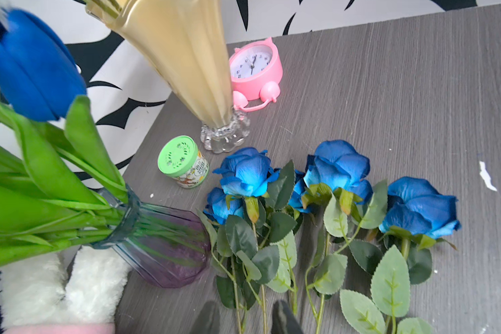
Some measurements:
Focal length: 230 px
1. If the plush is towed to the left on screen, is it being pulled toward the vase?
no
2. Suppose the plush is dragged straight away from the vase. Which way does it move in the camera's view, left or right?
left
3. If you slide a sheet of paper down over the printed photo from its top edge, which of the plush or the vase gets hidden first?
the vase
